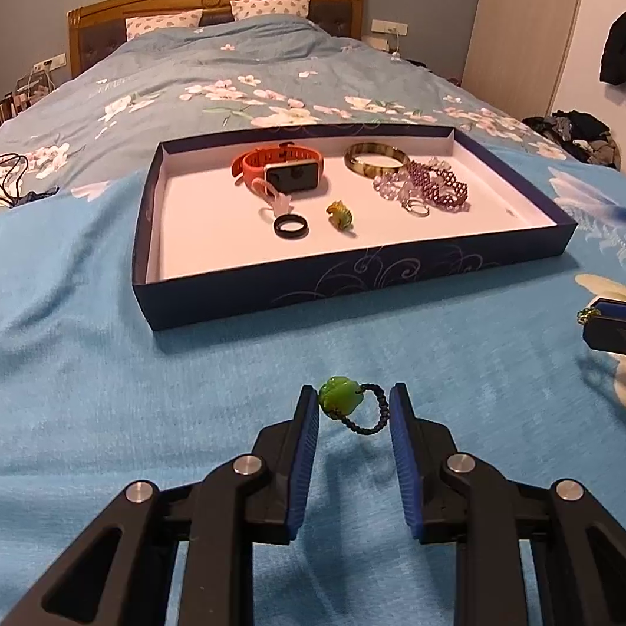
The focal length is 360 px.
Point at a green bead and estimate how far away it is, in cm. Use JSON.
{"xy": [339, 395], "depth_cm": 11.9}
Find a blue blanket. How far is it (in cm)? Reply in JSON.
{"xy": [48, 385], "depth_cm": 13.1}
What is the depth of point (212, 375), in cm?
15.5
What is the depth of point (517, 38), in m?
1.64
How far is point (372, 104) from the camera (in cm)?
81.0
